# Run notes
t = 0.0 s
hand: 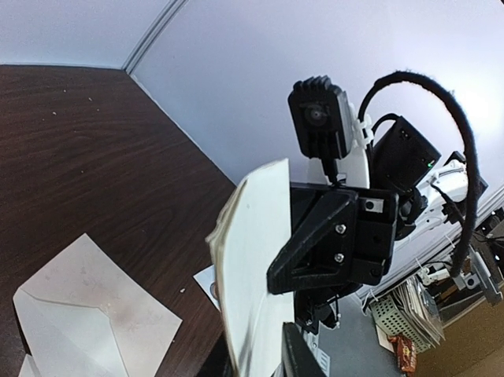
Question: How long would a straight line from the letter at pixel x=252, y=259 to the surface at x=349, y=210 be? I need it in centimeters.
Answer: 8.8 centimetres

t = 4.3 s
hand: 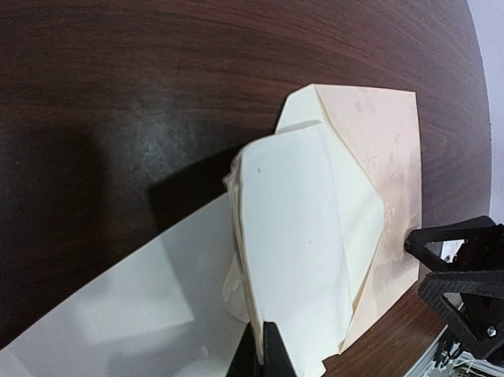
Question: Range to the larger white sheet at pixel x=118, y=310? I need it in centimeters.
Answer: 7.9 centimetres

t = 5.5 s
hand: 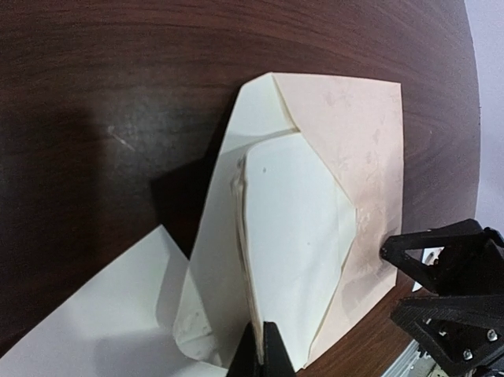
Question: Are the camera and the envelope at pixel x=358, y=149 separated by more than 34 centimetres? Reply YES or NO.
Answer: NO

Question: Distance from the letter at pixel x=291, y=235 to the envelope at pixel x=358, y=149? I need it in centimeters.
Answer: 6.3 centimetres

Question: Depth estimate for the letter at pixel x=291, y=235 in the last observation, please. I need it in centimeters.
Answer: 11.1 centimetres

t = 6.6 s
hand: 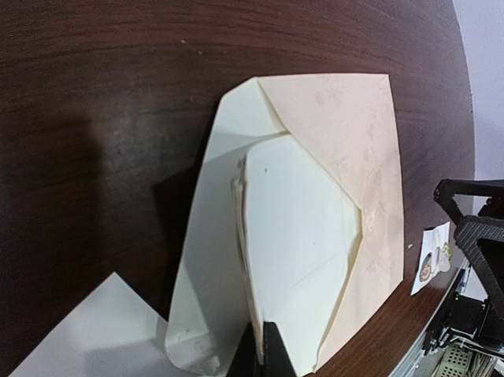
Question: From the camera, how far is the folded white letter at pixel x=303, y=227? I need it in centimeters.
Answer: 11.5 centimetres

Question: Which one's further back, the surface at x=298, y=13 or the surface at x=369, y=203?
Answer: the surface at x=369, y=203

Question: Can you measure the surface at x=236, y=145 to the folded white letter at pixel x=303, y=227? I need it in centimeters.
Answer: 4.9 centimetres

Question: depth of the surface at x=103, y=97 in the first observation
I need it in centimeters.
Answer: 47.3 centimetres

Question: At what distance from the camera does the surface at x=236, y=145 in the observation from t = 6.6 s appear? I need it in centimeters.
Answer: 9.0 centimetres

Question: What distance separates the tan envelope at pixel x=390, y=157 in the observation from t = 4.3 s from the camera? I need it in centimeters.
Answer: 15.6 centimetres

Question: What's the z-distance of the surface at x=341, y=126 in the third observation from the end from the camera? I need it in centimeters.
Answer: 12.8 centimetres

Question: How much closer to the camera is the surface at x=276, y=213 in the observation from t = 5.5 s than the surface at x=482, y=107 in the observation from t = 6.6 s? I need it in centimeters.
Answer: 26.8 centimetres

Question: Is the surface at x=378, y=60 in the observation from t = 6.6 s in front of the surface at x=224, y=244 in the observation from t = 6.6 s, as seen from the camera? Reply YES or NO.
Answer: NO

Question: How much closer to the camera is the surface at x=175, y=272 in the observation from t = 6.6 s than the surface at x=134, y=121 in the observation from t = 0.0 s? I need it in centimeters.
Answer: 42.5 centimetres

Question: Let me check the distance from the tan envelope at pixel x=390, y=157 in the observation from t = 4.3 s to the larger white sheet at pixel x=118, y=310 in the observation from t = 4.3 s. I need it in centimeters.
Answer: 16.8 centimetres

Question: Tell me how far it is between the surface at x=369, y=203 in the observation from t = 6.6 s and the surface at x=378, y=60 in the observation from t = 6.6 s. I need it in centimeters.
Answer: 9.2 centimetres

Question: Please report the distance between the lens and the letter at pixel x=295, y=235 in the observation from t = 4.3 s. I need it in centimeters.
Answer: 11.3 centimetres

